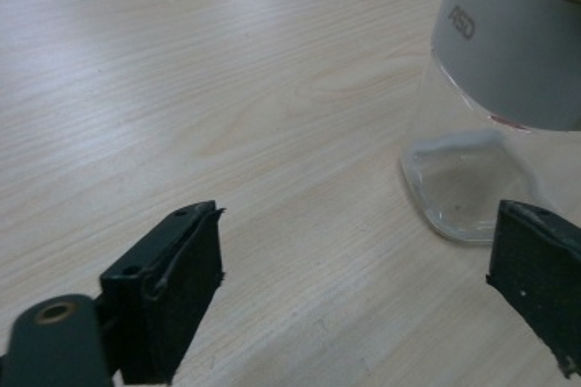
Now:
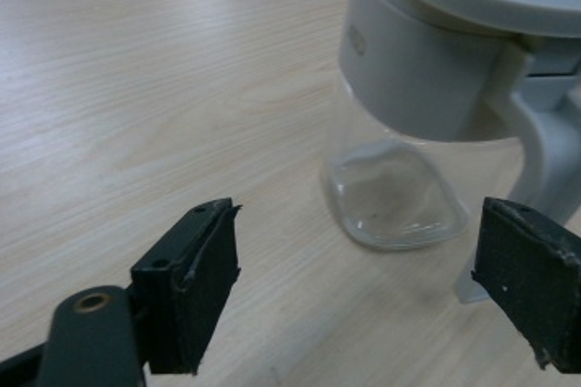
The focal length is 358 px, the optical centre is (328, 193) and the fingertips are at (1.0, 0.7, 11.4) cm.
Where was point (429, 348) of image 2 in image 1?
[523, 349]
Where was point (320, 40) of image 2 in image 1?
[387, 26]
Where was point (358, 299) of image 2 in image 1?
[445, 294]
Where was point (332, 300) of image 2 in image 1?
[418, 294]
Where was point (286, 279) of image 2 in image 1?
[370, 270]
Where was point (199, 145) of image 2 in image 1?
[275, 133]
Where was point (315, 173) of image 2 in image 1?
[393, 162]
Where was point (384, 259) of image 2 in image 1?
[470, 254]
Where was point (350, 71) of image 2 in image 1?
[449, 56]
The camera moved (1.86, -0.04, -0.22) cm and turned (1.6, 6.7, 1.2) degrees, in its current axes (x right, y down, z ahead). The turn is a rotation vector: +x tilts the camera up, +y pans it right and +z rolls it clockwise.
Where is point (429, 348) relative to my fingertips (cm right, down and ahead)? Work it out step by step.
In image 1: (523, 349)
Lens distortion: small
Without the rotation = (523, 349) rotated by (-1.6, -6.7, -1.2) degrees = (477, 349)
Shift in x = 477 - 429 = 48 px
Pixels from centre = 477 - 328 = 149 px
Depth = (focal length * move right - pixels from centre * move ahead) / shift = (358 * 1.86 - 149 * (-0.22)) / 48 = (665.88 - (-32.78)) / 48 = 698.66 / 48 = 14.6 cm
Right of the camera = (x - centre x) * depth / focal length = (429 - 328) * 14.6 / 358 = 4.1 cm
Down from the camera = (y - centre y) * depth / focal length = (348 - 193) * 14.6 / 358 = 6.3 cm
Offset = (right, down, depth) - fingertips = (4.1, 6.3, 14.6) - (1.0, 0.7, 11.4) = (3.1, 5.6, 3.2) cm
Between the fingers? no
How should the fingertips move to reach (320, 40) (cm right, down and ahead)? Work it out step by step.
In image 1: (387, 26)
Lens distortion: small
Without the rotation = (387, 26) rotated by (-1.6, -6.7, -1.2) degrees = (341, 39)
Shift in x = 341 - 320 = 21 px
Pixels from centre = 341 - 328 = 13 px
Depth = (focal length * move right - pixels from centre * move ahead) / shift = (358 * 1.86 - 13 * (-0.22)) / 21 = (665.88 - (-2.86)) / 21 = 668.74 / 21 = 31.8 cm
Right of the camera ~ -0.7 cm
Down from the camera ~ -13.8 cm
Offset = (right, down, depth) - fingertips = (-0.7, -13.8, 31.8) - (1.0, 0.7, 11.4) = (-1.7, -14.5, 20.4) cm
Between the fingers? no
